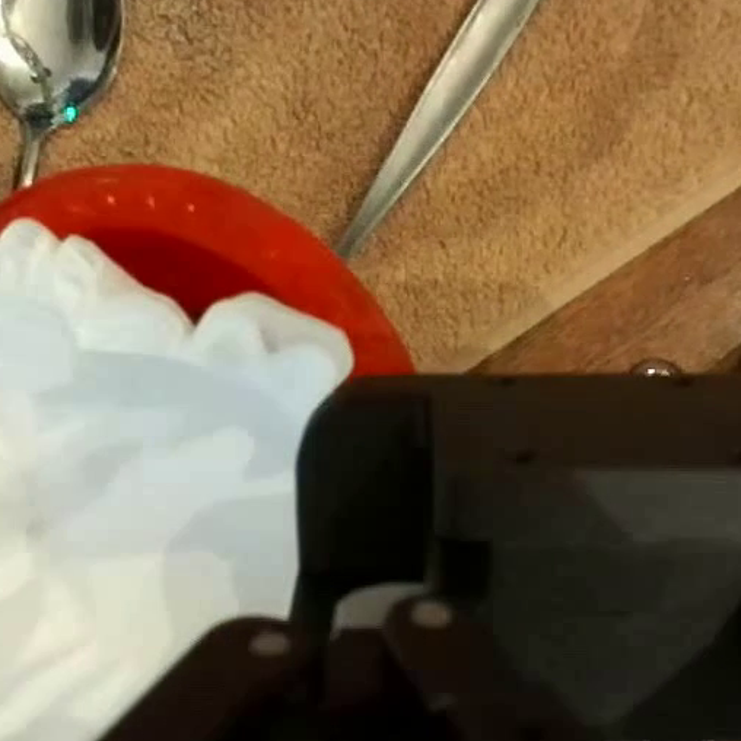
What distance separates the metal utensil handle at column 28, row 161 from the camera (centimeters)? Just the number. 32.9
